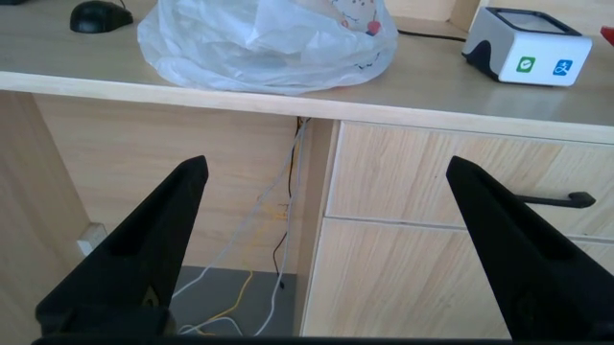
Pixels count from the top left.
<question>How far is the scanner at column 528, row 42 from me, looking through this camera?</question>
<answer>364 mm, roughly.</answer>
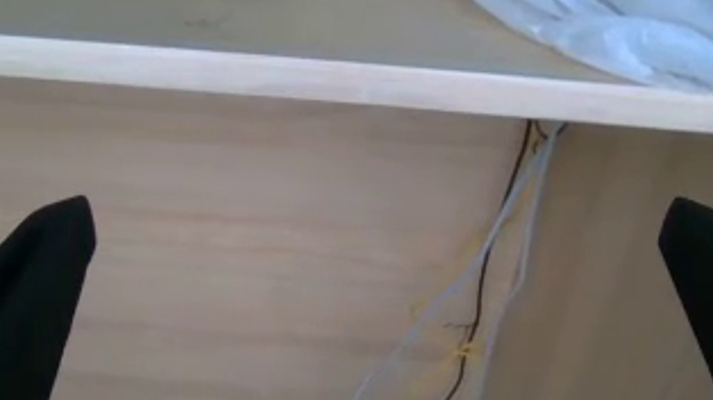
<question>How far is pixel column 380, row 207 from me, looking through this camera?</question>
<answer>846 mm, roughly.</answer>
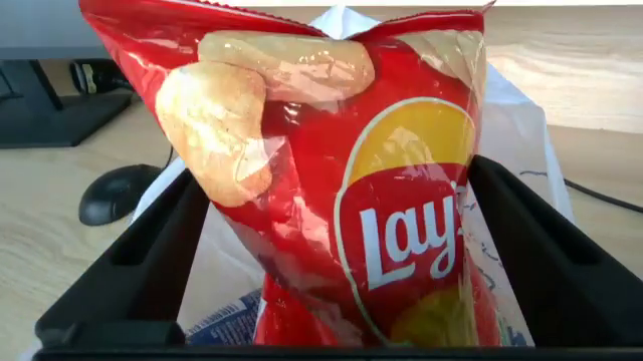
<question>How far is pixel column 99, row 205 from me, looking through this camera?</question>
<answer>293 mm, roughly.</answer>
